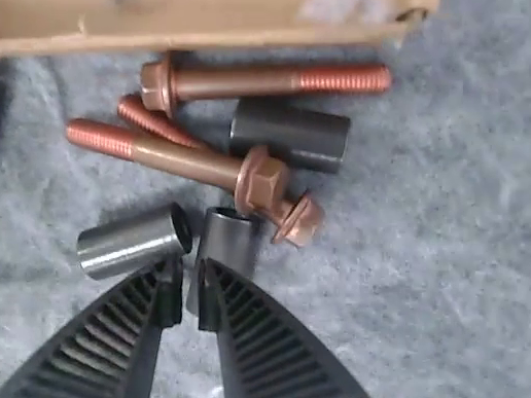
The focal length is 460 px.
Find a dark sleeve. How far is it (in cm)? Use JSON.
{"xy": [290, 136], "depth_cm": 13.8}
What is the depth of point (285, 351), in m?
0.094
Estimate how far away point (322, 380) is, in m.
0.086
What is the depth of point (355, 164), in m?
0.151
